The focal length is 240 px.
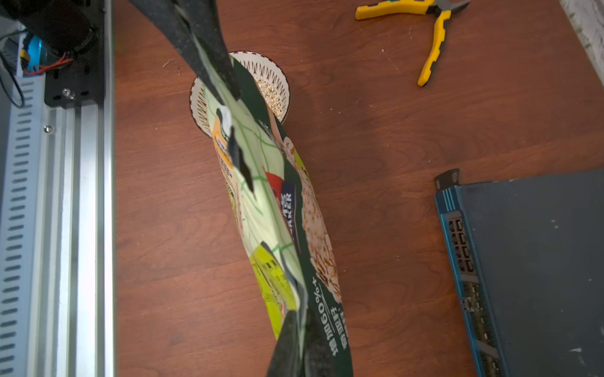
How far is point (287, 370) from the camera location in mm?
60

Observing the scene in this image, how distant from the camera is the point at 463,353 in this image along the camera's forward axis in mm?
268

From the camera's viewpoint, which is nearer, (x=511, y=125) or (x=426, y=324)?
(x=426, y=324)

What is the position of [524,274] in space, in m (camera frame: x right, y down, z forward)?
(0.235, 0.085, 0.248)

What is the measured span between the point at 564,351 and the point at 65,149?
0.61 m

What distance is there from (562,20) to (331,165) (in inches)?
18.05

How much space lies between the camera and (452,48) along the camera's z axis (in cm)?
36.9

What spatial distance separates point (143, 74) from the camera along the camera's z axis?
1.108ft

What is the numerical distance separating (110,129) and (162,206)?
0.411 ft

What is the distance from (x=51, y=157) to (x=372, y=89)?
43.8 centimetres

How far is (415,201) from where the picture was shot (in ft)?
1.01

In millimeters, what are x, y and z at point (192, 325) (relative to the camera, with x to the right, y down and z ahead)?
(-124, 145, 267)

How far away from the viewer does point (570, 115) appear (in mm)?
348

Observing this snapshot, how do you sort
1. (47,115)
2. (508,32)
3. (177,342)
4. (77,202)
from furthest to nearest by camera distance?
(508,32), (47,115), (77,202), (177,342)

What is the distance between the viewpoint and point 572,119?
1.137ft

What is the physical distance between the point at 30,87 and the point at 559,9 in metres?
0.82

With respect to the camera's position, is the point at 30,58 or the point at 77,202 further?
the point at 30,58

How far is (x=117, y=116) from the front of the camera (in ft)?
1.05

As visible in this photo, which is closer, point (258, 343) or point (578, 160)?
point (258, 343)

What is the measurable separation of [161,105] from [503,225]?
0.45 m

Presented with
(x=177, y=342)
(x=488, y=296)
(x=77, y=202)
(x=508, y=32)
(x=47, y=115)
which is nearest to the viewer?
(x=488, y=296)

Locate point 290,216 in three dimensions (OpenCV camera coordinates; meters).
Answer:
(-0.005, 0.012, 0.108)

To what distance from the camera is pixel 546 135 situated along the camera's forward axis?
0.34m
